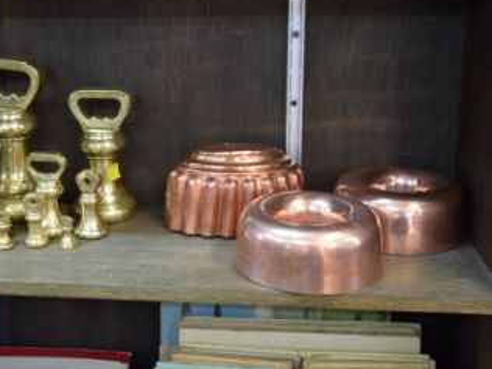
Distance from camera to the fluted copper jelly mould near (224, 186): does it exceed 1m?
yes

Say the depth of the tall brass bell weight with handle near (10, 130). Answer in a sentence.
The estimated depth of the tall brass bell weight with handle near (10, 130) from the camera is 1.66m.

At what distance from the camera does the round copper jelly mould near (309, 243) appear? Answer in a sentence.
Along the camera's viewing axis, the round copper jelly mould near (309, 243) is 1.44m out.

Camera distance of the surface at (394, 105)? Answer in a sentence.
Relative to the camera, the surface at (394, 105) sits at a depth of 1.69m.

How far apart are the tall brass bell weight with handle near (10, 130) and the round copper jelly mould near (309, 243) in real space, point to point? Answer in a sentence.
The real-world distance between the tall brass bell weight with handle near (10, 130) and the round copper jelly mould near (309, 243) is approximately 0.47m.

